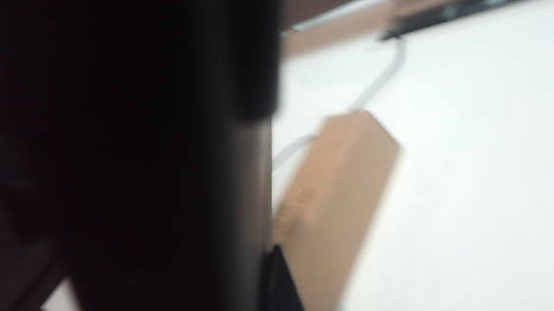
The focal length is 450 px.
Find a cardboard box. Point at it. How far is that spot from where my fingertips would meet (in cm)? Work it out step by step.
Where the fingertips would meet: at (247, 265), depth ≈ 9.6 cm
Cardboard box: at (328, 205), depth ≈ 40.6 cm
Forward = object depth − fingertip depth = 40.6 − 9.6 = 31.0 cm
Right of the fingertips ≈ 4.4 cm
Down from the fingertips ≈ 6.7 cm
Straight-line distance = √(forward² + right² + down²) = √(31.0² + 4.4² + 6.7²) = 32.0 cm
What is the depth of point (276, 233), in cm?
40.5
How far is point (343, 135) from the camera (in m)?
0.446
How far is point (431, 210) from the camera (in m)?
0.396
